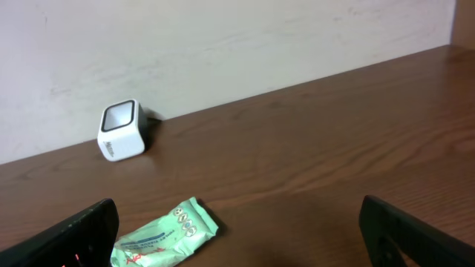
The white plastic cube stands 8.5 centimetres high.
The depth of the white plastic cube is 47.2 centimetres.
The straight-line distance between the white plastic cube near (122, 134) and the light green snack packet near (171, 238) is 27.8 centimetres.
